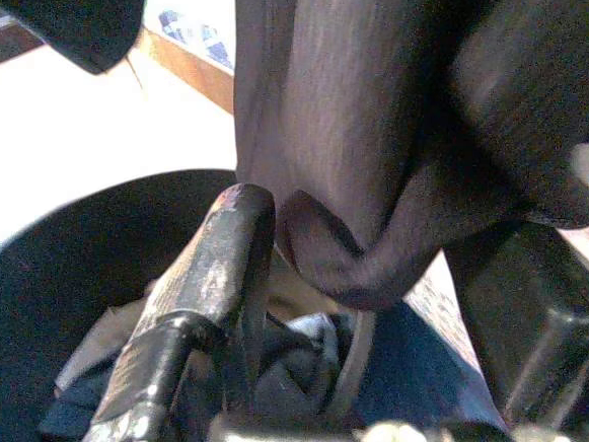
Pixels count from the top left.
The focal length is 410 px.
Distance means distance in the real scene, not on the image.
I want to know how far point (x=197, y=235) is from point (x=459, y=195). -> Roughly 42 mm.
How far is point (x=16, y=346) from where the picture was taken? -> Roughly 338 mm.
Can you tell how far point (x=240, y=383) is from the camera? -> Roughly 63 mm.
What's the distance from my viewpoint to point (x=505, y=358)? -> Roughly 68 mm.
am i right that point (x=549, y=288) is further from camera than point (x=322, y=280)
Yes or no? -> No.
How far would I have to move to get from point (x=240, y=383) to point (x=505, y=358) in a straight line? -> Roughly 44 mm.
